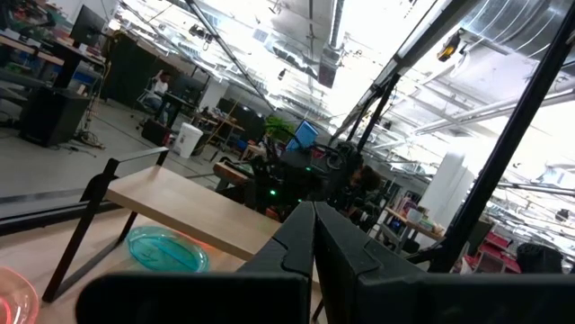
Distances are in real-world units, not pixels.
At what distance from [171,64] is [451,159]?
4833mm

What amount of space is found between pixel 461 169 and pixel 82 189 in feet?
14.715

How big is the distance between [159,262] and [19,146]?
3147 millimetres

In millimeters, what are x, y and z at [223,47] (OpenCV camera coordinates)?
(-1141, -2014, 4997)

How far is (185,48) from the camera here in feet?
16.726

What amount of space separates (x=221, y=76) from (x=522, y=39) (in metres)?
4.335

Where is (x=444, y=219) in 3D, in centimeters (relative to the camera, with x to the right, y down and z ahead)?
(213.5, 75.6, 398.5)

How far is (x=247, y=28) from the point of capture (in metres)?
4.967

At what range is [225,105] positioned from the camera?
5.253 m

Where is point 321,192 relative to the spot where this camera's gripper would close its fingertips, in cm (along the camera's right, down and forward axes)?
(7.0, 5.1, 62.8)

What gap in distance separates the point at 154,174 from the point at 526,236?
525.7 centimetres

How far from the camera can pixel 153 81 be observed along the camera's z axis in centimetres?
512.1

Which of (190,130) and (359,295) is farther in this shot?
(190,130)

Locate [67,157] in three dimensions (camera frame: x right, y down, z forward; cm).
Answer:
(-229.1, -6.5, 297.4)

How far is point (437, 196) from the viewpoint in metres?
4.083

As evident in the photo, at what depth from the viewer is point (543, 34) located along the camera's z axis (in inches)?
72.92

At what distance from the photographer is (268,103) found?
5.200 metres

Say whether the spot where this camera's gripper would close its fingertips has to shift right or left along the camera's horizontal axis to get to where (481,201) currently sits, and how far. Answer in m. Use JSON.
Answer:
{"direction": "right", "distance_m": 0.463}

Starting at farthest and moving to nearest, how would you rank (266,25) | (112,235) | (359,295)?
(266,25) → (112,235) → (359,295)

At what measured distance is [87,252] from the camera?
45.2cm

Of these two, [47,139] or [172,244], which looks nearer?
[172,244]

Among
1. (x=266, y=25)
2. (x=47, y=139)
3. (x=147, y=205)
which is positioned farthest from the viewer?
(x=266, y=25)

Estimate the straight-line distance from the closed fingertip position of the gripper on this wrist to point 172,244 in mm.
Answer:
576

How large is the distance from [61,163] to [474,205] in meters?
3.351

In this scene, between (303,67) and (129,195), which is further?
(303,67)

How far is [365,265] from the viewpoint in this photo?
0.198 feet

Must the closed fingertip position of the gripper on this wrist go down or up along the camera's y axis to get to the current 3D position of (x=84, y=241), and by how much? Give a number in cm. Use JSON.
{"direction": "down", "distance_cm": 10.9}
